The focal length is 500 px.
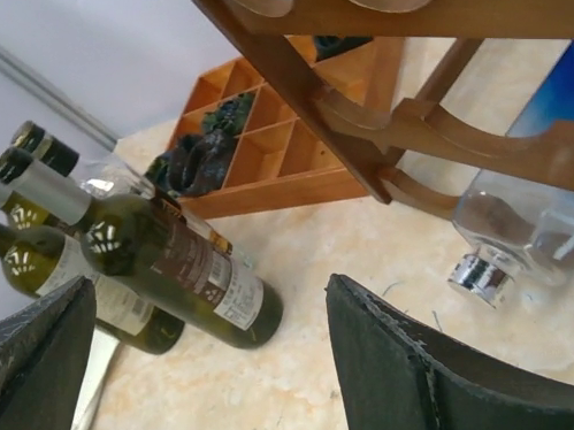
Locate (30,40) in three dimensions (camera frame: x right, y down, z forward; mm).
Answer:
(-456, -311, 833)

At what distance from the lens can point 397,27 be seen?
231mm

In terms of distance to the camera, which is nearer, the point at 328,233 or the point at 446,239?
the point at 446,239

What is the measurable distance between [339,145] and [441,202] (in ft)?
0.32

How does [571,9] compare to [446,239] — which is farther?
[446,239]

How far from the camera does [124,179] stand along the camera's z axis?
44.3cm

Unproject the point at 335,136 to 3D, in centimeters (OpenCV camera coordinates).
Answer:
(3.9, -6.6, 42.6)

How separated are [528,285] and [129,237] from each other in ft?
0.97

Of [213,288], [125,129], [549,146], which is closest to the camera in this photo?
[549,146]

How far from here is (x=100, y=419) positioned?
582 millimetres

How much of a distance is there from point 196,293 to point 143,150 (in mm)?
568

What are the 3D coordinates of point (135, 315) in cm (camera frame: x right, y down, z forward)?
(-16.7, 11.0, 52.8)

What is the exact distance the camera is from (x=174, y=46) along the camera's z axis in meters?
0.77

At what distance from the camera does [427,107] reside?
1.019 ft

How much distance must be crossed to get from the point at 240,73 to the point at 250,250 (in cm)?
30.9

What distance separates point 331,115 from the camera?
38.8 cm

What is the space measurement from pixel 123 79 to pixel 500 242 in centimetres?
74.8

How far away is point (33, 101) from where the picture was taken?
929 millimetres

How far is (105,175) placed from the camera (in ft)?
1.45

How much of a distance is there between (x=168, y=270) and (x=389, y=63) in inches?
13.60

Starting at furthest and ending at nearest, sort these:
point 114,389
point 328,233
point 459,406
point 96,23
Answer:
1. point 96,23
2. point 114,389
3. point 328,233
4. point 459,406

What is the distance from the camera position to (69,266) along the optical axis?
47.0 centimetres

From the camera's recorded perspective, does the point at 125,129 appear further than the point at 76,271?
Yes
